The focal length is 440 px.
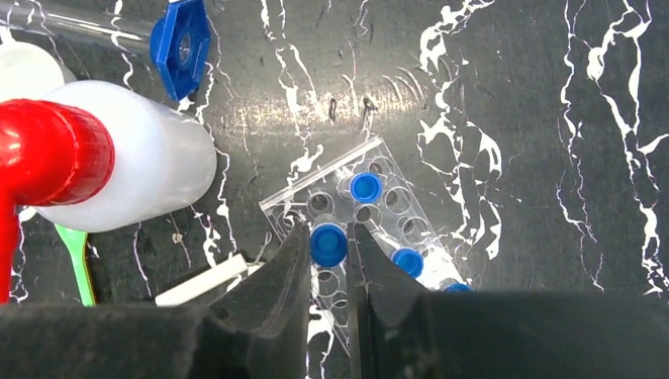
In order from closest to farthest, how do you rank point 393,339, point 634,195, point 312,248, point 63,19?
point 393,339, point 312,248, point 63,19, point 634,195

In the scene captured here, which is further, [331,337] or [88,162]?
[331,337]

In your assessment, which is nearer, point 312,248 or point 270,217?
point 312,248

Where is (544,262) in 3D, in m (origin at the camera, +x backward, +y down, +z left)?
(-0.279, 0.046, -0.134)

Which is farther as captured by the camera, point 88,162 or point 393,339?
point 88,162

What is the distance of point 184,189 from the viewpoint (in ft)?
0.683

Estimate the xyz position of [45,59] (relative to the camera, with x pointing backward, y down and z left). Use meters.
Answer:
(-0.220, -0.066, 0.147)

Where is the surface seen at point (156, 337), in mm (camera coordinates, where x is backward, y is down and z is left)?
(-33, 11, 13)

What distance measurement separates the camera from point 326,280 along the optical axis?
271 millimetres

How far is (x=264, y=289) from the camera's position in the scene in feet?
0.292

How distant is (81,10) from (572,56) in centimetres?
30.3

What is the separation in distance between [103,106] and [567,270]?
0.904 ft

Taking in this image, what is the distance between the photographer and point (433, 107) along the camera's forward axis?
0.887 feet

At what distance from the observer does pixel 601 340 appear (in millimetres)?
32

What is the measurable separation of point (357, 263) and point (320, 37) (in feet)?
0.636

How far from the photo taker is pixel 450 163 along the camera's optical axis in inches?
10.73

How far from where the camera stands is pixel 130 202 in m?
0.162

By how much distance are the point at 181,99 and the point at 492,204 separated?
7.73 inches

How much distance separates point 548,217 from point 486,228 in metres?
0.041

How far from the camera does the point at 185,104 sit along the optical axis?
26.2 centimetres

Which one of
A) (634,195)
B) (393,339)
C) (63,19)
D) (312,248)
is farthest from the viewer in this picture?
(634,195)

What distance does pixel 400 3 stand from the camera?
266 mm

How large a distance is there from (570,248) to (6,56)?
1.118 ft
